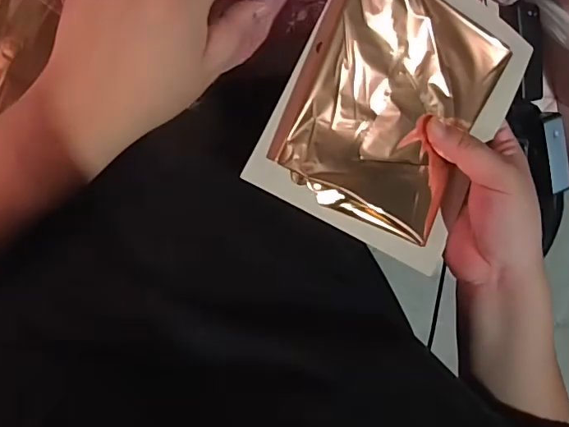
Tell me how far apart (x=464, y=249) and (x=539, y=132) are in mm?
526

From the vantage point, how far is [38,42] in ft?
1.018

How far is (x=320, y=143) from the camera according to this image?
0.314 meters

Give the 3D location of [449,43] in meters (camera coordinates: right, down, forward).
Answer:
(0.117, -0.110, 0.318)

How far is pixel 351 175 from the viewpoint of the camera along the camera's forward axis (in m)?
0.323

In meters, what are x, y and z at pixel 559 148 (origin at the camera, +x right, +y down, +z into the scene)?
(0.463, -0.089, 0.743)

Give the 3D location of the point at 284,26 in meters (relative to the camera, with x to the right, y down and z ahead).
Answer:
(0.003, -0.127, 0.333)

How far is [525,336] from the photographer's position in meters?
0.347

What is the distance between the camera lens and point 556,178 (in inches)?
29.67

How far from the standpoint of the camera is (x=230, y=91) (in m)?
0.327

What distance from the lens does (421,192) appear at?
0.348 m

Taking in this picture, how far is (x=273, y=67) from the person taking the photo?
335 mm

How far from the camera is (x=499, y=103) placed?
13.67 inches
